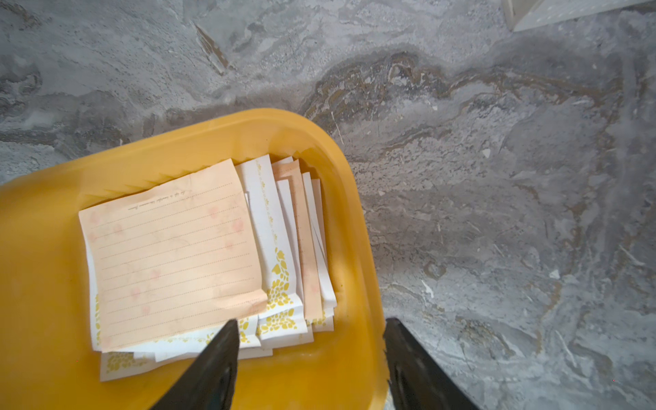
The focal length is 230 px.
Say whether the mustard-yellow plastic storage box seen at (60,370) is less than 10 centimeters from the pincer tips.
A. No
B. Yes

A

